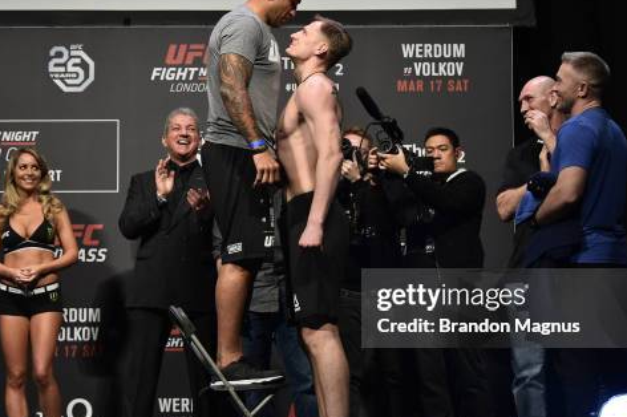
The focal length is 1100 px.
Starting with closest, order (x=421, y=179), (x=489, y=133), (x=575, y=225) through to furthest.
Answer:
(x=575, y=225) < (x=421, y=179) < (x=489, y=133)

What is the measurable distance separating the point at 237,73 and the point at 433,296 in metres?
1.11

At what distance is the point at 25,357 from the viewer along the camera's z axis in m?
5.44

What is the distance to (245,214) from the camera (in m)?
3.90

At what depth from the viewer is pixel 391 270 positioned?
172 inches

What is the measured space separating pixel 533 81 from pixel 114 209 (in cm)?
238

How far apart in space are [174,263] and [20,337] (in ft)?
2.96

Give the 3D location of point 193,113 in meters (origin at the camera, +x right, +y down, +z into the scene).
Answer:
(-0.59, -0.47, 5.42)

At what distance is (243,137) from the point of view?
12.8ft

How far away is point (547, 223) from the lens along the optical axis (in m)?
3.92

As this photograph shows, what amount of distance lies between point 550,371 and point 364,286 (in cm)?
86

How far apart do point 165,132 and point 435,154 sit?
134 centimetres

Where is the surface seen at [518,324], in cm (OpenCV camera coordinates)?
(86, 49, 466)

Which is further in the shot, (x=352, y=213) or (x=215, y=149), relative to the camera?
(x=352, y=213)

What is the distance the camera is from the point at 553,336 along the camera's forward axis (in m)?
3.67

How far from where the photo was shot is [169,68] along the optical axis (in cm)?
597

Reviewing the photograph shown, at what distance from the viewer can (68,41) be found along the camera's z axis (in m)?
5.97

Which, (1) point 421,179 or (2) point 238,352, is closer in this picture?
(2) point 238,352

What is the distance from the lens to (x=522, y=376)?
4.66 metres

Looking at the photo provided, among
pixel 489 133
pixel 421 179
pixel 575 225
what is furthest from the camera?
pixel 489 133

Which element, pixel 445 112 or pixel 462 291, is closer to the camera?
pixel 462 291

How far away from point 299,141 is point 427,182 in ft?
3.62

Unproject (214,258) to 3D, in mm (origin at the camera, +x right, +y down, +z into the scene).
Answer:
(-479, 241, 5317)
